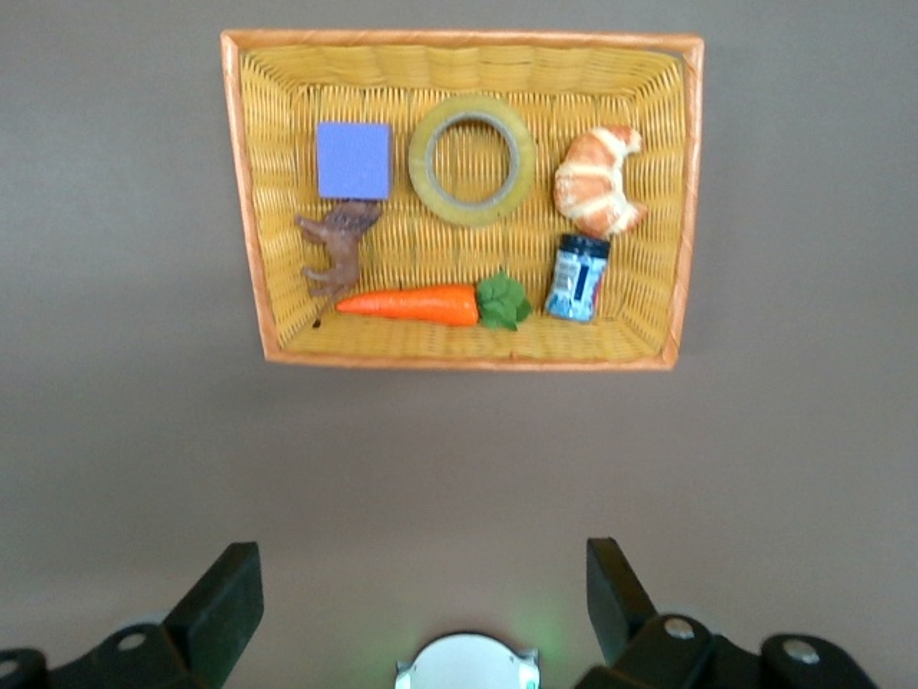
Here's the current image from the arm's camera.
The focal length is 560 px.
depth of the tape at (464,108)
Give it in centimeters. 48.8
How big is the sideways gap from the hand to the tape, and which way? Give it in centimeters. 1.6 to the right
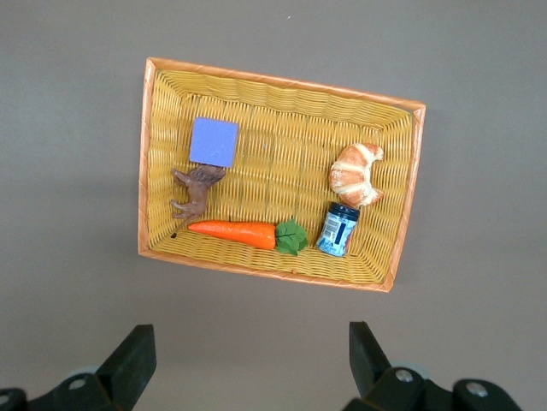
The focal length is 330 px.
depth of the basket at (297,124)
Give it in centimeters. 51.9
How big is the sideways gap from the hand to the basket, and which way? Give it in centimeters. 4.8 to the right
